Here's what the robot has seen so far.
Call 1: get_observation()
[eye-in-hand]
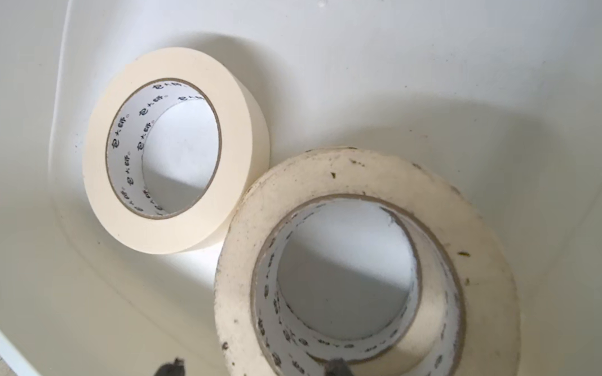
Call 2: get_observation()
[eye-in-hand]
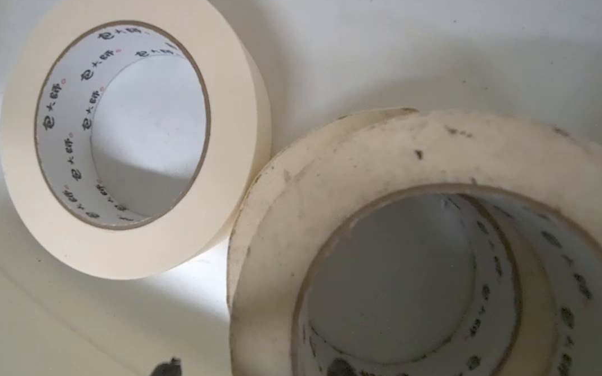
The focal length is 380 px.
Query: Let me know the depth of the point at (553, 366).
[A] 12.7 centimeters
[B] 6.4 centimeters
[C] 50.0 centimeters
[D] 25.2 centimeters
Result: [A] 12.7 centimeters
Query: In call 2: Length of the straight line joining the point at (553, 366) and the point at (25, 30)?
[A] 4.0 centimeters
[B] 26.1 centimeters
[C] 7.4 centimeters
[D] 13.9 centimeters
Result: [B] 26.1 centimeters
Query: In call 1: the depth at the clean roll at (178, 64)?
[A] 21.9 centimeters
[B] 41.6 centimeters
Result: [A] 21.9 centimeters
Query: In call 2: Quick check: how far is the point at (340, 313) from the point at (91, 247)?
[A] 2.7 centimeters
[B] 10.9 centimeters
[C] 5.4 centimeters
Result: [B] 10.9 centimeters
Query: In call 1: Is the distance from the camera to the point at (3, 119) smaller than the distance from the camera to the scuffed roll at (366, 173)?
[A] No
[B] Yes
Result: [A] No
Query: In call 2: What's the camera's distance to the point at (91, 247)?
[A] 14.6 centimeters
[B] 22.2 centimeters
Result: [A] 14.6 centimeters
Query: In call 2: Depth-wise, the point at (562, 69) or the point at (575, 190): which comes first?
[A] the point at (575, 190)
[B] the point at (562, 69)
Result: [A] the point at (575, 190)
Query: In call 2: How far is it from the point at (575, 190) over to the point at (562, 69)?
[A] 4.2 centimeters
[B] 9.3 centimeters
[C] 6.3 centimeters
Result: [B] 9.3 centimeters
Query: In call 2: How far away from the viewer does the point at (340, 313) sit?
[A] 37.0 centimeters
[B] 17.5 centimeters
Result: [B] 17.5 centimeters
